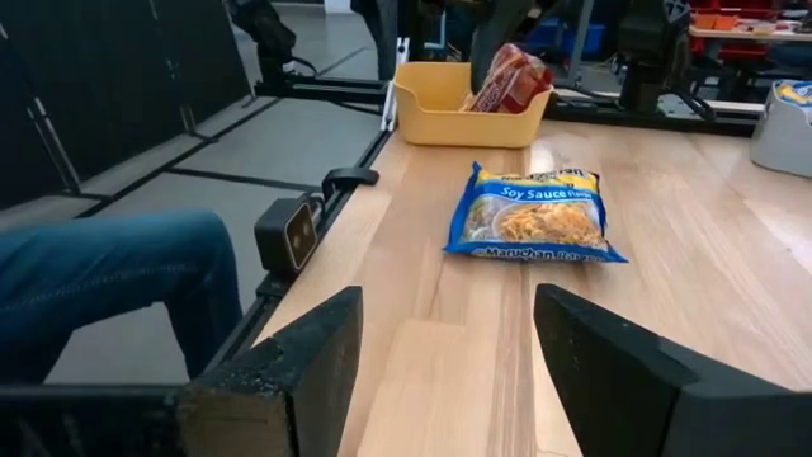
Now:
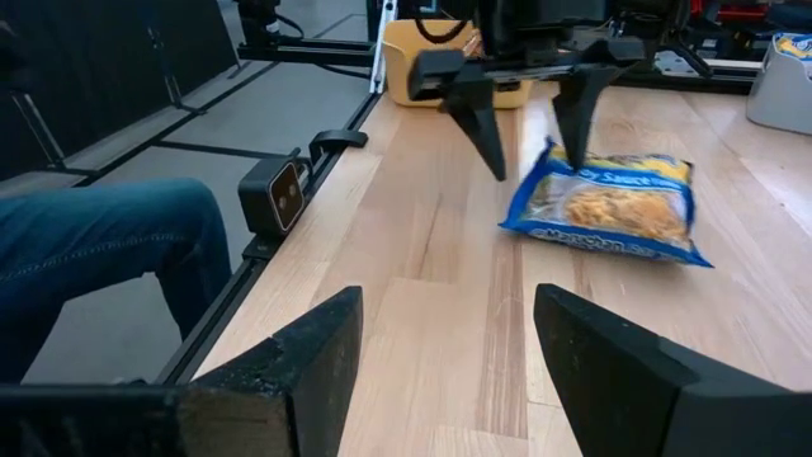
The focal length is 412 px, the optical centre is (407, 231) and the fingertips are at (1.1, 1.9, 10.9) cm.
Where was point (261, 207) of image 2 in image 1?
[276, 246]
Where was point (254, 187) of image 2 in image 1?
[270, 227]
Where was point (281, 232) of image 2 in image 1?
[294, 271]
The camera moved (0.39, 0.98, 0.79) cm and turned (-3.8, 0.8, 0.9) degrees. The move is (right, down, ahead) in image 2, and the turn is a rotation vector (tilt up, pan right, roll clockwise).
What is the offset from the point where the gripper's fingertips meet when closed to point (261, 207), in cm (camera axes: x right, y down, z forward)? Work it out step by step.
In image 1: (276, 246)
Lens distortion: small
Without the rotation = (276, 246) rotated by (3.8, -0.8, -0.9) degrees = (270, 221)
Disparity in y = 221 - 207 = 14 px
Pixels from centre = 221 - 231 = -10 px
Depth = (focal length * move down - pixels from centre * move ahead) / disparity = (412 * 0.98 - (-10) * 0.79) / 14 = (403.76 - (-7.9)) / 14 = 411.66 / 14 = 29.4 cm
Right of the camera = (x - centre x) * depth / focal length = (261 - 407) * 29.4 / 412 = -10.4 cm
Down from the camera = (y - centre y) * depth / focal length = (207 - 231) * 29.4 / 412 = -1.7 cm
Offset = (right, down, depth) - fingertips = (-10.4, -1.7, 29.4) - (1.1, 1.9, 10.9) = (-11.5, -3.6, 18.5) cm
Between the fingers? no
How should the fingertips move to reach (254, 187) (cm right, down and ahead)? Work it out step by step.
In image 1: (270, 227)
Lens distortion: small
Without the rotation = (270, 227) rotated by (3.8, -0.8, -0.9) degrees = (263, 202)
Disparity in y = 202 - 187 = 15 px
Pixels from centre = 202 - 231 = -29 px
Depth = (focal length * move down - pixels from centre * move ahead) / disparity = (412 * 0.98 - (-29) * 0.79) / 15 = (403.76 - (-22.91)) / 15 = 426.67 / 15 = 28.4 cm
Right of the camera = (x - centre x) * depth / focal length = (254 - 407) * 28.4 / 412 = -10.5 cm
Down from the camera = (y - centre y) * depth / focal length = (187 - 231) * 28.4 / 412 = -3.0 cm
Offset = (right, down, depth) - fingertips = (-10.5, -3.0, 28.4) - (1.1, 1.9, 10.9) = (-11.6, -4.9, 17.5) cm
Between the fingers? no
